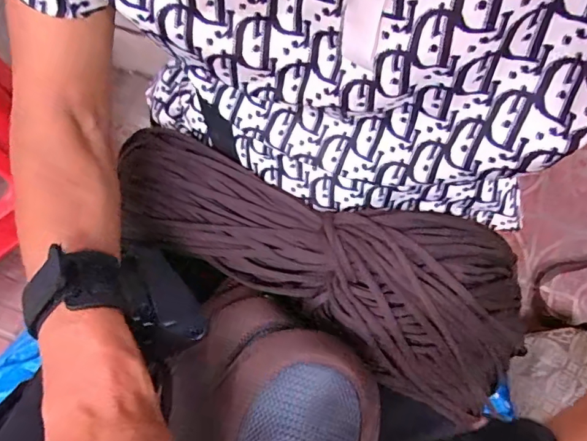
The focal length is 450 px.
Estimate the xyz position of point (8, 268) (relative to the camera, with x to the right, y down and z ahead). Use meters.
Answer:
(-0.459, 0.077, 0.726)

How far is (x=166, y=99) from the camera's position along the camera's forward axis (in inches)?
16.27

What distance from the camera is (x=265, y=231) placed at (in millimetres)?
338

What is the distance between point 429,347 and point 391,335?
0.097ft

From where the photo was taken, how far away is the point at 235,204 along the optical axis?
13.80 inches

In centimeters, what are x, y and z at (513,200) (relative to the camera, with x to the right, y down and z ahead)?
(17.7, -1.6, 35.9)

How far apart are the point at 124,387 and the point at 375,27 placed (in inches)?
8.27

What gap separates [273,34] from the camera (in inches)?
9.89

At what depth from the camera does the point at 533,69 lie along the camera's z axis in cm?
21.6

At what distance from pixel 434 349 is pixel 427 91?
177 mm

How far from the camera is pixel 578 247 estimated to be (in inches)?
30.52

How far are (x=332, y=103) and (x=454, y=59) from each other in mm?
73

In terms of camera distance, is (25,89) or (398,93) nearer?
(398,93)

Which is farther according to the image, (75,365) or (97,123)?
(97,123)

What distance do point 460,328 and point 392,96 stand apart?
0.560ft

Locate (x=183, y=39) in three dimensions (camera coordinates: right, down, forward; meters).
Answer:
(-0.062, -0.101, 0.252)

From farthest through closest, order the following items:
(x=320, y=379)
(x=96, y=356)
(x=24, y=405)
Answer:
(x=24, y=405) > (x=320, y=379) > (x=96, y=356)

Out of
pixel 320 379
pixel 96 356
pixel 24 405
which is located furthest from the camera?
pixel 24 405

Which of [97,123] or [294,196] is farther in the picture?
[294,196]

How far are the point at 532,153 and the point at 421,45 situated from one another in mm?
81

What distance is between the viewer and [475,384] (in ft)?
1.07

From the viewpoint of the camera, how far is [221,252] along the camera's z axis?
34.6 centimetres

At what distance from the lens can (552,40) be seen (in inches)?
8.01
